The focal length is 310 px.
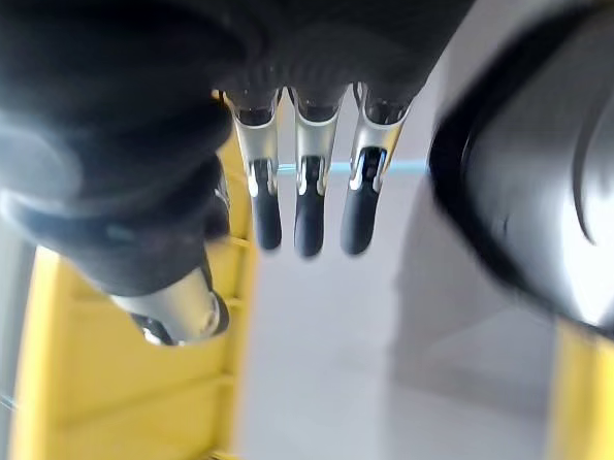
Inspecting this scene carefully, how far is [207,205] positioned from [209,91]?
0.068 ft

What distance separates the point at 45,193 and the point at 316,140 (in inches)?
3.88

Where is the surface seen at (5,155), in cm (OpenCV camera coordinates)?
(-4.3, -1.1, 4.2)

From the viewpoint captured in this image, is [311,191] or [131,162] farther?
[311,191]

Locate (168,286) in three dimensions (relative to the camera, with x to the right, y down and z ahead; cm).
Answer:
(-3.0, 1.2, 6.5)

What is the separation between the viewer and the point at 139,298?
0.063 meters

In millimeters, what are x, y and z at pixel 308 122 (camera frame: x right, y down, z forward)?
(0, -41, 120)

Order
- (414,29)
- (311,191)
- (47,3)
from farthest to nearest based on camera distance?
(311,191) → (414,29) → (47,3)

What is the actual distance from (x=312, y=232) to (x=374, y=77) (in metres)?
0.097

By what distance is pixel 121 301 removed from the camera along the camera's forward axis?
64 millimetres

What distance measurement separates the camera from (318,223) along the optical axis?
0.510 feet

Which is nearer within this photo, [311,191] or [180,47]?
[180,47]

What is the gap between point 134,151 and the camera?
4.5 cm

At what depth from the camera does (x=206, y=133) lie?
0.169 feet

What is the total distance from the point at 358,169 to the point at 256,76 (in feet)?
0.281

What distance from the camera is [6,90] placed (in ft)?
0.122

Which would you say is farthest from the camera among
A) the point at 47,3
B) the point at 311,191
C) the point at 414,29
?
the point at 311,191

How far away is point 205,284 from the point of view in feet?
0.250

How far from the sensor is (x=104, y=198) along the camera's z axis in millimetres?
46

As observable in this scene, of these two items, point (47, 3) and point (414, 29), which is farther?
point (414, 29)

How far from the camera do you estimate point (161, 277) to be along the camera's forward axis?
6.2cm
